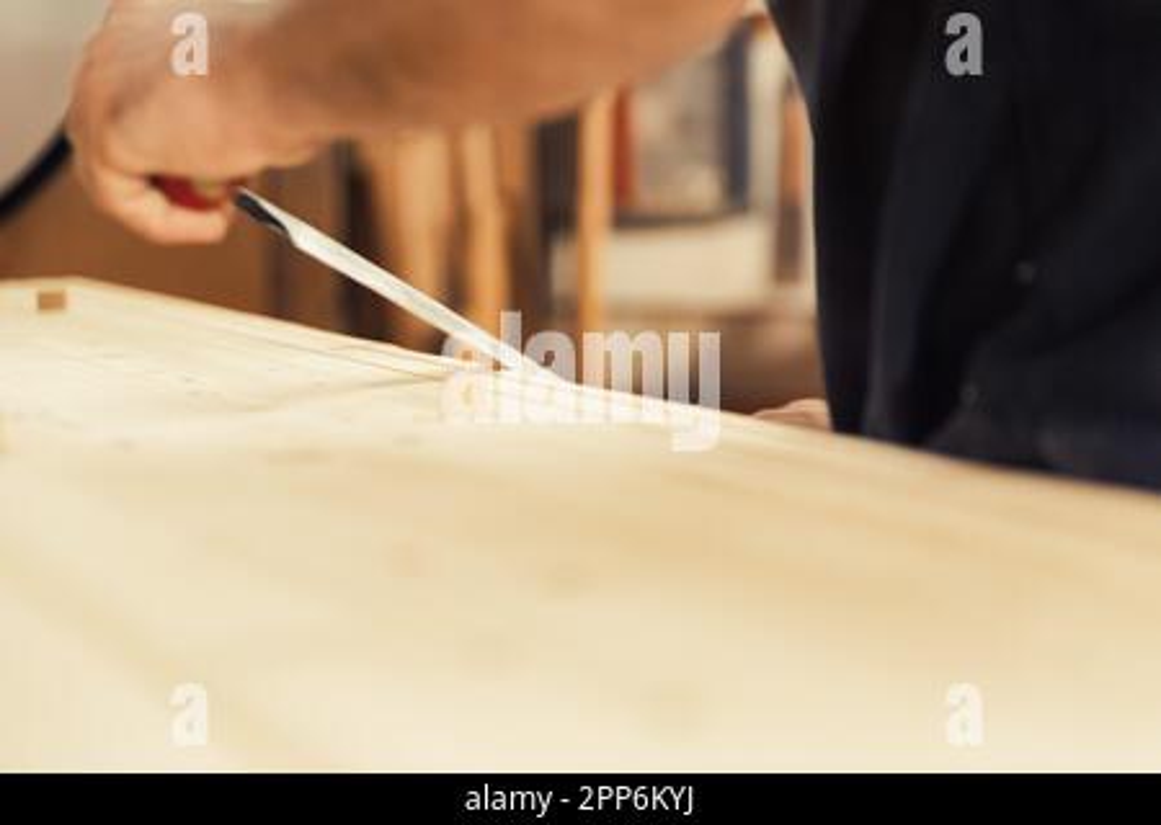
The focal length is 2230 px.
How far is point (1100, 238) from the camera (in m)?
0.982
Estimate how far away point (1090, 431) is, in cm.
95.8
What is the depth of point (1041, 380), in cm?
97.6
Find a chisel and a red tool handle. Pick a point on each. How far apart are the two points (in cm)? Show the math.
Chisel: pixel (349, 266), depth ≈ 114.3 cm
Red tool handle: pixel (197, 192), depth ≈ 119.1 cm
Gap in the image plane ≈ 9.6 cm
Depth gap = 119.1 − 114.3 = 4.8 cm
Distance = √(gap in the image plane² + depth gap²) = √(9.6² + 4.8²) = 10.7 cm
